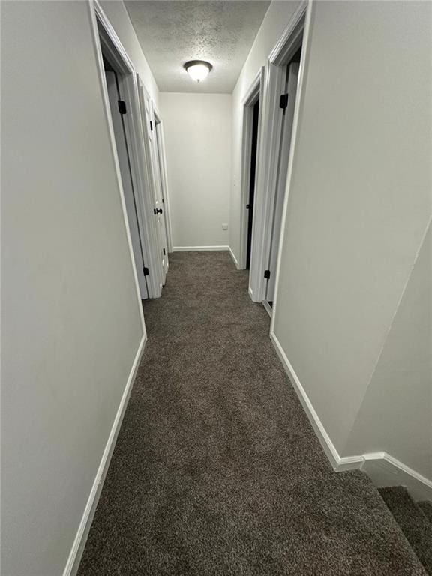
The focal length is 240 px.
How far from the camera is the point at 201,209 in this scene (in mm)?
4273

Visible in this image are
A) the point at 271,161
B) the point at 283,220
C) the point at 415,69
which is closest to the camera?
the point at 415,69

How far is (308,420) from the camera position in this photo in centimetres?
140

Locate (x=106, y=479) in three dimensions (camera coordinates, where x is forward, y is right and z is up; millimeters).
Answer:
(1135, -518, -910)

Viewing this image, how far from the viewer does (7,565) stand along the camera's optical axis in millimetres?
582

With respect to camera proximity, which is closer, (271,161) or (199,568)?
(199,568)

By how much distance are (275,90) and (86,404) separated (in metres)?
2.46

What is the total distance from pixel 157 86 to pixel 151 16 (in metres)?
1.61

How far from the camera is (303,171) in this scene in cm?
138

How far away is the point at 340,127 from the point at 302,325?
40.1 inches

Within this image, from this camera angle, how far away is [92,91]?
1.17 m

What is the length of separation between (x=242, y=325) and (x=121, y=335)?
1172mm

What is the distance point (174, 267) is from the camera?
3.78 meters

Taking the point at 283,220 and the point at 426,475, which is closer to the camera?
the point at 426,475

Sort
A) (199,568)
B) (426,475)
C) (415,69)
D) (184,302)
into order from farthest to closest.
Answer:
(184,302)
(426,475)
(199,568)
(415,69)

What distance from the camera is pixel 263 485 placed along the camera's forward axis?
1.10m

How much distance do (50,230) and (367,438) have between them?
1539 mm

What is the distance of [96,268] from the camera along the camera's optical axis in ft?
3.82

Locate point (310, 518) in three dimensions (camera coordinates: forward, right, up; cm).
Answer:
(99, 39, -95)

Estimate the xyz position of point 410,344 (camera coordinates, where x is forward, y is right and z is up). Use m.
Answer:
(0.85, 0.69, -0.20)

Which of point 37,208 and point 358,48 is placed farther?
point 358,48

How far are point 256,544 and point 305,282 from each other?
120 cm

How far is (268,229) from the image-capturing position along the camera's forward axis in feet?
7.80
